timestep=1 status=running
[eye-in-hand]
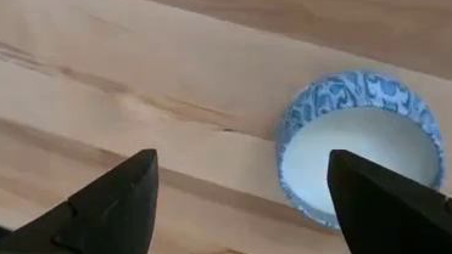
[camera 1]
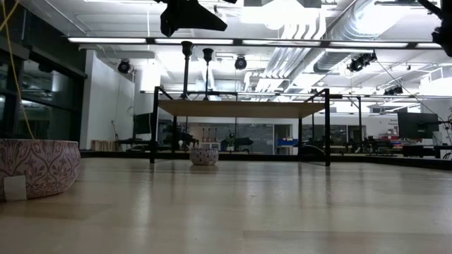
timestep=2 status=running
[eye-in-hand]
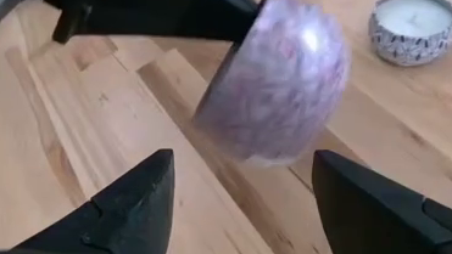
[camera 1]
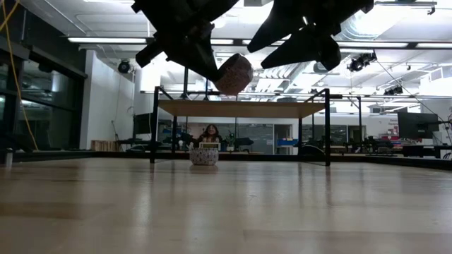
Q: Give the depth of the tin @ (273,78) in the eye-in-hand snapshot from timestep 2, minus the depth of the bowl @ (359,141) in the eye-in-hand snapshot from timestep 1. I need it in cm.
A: -2.7 centimetres
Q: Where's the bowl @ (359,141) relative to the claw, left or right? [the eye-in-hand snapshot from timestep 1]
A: right
